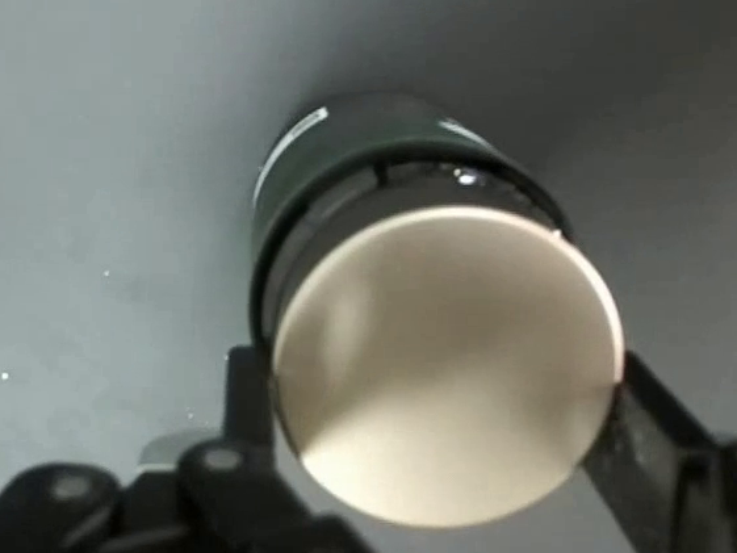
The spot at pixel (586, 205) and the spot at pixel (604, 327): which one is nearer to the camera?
The spot at pixel (604, 327)
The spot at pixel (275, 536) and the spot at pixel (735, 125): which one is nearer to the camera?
The spot at pixel (275, 536)
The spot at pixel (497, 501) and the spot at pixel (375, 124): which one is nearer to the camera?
The spot at pixel (497, 501)
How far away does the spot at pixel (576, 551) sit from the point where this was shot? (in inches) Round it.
12 inches
